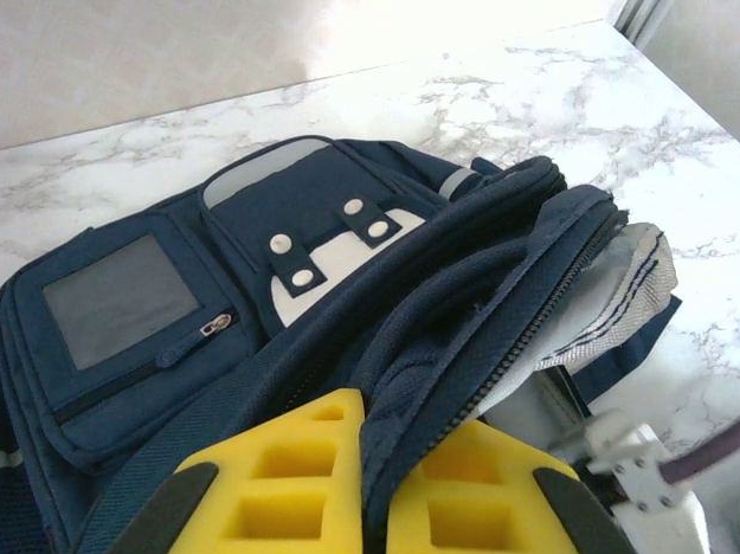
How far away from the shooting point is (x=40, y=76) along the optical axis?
398 millimetres

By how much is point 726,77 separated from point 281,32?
53.1 centimetres

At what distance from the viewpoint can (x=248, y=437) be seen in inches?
2.81

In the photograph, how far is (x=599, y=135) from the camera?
1.659ft

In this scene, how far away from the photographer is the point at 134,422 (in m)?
0.263

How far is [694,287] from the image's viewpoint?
0.415 metres

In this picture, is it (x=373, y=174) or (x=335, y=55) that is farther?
(x=335, y=55)

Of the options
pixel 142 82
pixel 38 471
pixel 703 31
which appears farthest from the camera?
pixel 703 31

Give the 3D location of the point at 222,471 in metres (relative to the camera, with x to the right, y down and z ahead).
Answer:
(-0.020, 0.026, 0.062)

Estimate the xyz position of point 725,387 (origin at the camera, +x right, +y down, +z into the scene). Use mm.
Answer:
(285, 89, 369)

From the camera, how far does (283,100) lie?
1.633ft

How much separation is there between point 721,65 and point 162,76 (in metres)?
0.643

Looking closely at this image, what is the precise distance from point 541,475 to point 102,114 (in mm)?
516

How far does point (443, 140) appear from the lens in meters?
0.484

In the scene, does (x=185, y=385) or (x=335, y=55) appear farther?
(x=335, y=55)

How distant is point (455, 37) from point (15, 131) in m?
0.475

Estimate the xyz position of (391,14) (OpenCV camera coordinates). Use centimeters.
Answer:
(2.3, -27.9, 48.7)

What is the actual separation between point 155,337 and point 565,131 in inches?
17.93

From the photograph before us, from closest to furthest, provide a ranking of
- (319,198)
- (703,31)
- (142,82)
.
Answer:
(319,198) < (142,82) < (703,31)

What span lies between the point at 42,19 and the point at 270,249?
27.3 cm

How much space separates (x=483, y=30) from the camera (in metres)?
0.557

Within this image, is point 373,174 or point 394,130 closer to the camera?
point 373,174

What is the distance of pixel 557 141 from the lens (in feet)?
1.628
